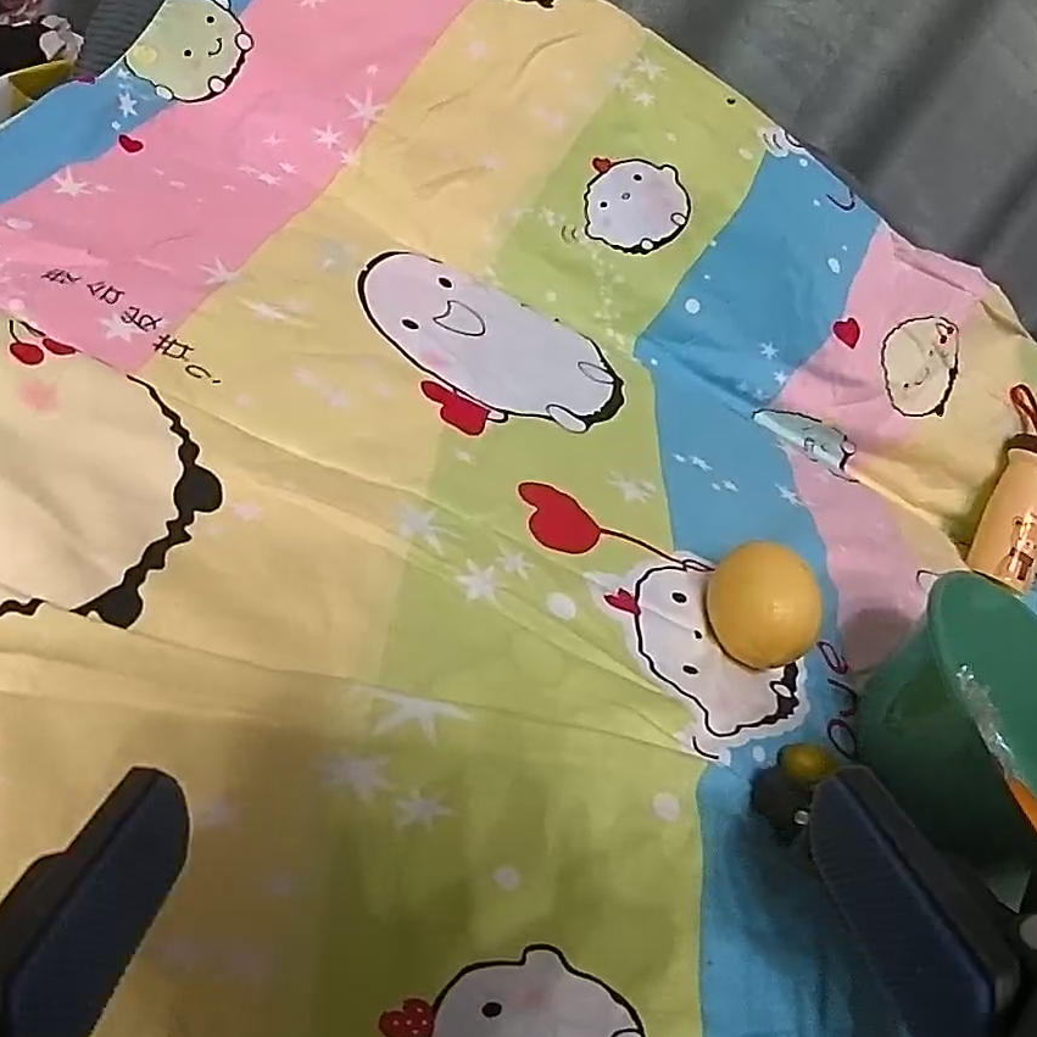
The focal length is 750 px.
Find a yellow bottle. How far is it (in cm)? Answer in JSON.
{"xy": [1016, 520], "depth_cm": 55.1}
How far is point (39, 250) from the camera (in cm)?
26.2
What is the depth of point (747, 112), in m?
0.492
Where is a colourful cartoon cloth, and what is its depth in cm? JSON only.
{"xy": [306, 422], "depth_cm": 28.6}
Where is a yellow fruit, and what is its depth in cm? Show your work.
Position in the image: (765, 608)
Endpoints: (743, 545), (783, 664)
Apparent size = √((783 − 743)² + (664 − 545)²) = 126 px
Actual size ≈ 5.6 cm
Distance from the camera = focal length × actual size ÷ apparent size = 750 × 5.6 ÷ 126 = 33.3 cm
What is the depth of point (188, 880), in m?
0.158
